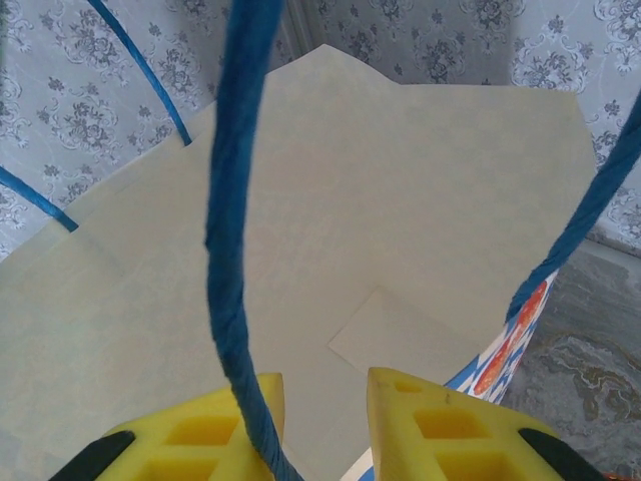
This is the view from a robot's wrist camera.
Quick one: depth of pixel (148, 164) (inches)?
Roughly 8.4 in from the viewpoint.
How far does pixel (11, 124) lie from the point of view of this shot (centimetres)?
Close to 36.8 cm.
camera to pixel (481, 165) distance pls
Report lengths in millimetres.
Close to 212 mm.
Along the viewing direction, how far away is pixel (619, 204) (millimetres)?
Approximately 385 mm.
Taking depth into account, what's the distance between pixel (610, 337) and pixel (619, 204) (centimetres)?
Somewhere around 13.3 cm.
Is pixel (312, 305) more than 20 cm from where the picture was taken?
Yep
